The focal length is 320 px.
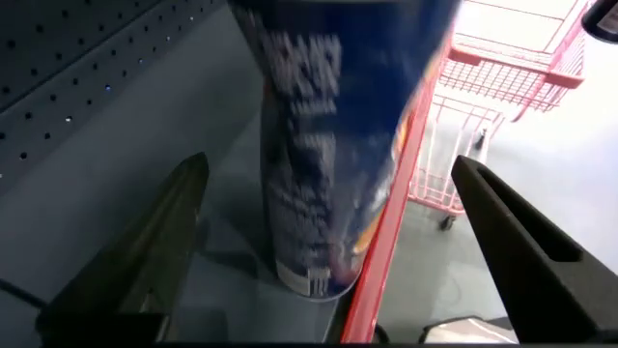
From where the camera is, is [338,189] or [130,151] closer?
[338,189]

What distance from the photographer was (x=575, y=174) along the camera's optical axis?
4.360 ft

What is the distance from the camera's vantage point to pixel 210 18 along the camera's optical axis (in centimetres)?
44.4

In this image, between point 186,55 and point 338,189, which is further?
point 186,55

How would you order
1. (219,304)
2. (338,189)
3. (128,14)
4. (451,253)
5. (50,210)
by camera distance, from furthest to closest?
1. (451,253)
2. (128,14)
3. (50,210)
4. (219,304)
5. (338,189)

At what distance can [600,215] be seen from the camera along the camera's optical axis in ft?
4.021

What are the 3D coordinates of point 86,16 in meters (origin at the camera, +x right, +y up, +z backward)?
(-0.208, 0.154, -0.290)

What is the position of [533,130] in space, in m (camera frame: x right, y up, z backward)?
(1.032, 0.234, -1.446)

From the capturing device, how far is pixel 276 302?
8.54 inches

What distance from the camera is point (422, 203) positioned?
4.274ft

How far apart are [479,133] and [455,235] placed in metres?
0.503

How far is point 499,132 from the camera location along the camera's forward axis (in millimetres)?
1412

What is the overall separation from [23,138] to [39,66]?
0.063 meters

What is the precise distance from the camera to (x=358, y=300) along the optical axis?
0.223 m

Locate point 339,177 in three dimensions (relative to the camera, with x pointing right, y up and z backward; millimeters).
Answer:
(10, 1, -108)

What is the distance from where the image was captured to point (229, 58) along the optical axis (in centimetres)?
38.4

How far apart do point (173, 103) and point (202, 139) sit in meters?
0.067

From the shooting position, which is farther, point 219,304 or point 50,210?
point 50,210

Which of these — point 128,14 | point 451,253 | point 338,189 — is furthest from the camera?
point 451,253

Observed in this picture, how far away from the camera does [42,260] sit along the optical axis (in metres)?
0.234

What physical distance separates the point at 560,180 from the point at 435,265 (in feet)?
2.180

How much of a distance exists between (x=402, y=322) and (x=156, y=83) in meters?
1.043

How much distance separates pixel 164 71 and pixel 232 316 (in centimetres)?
29.7
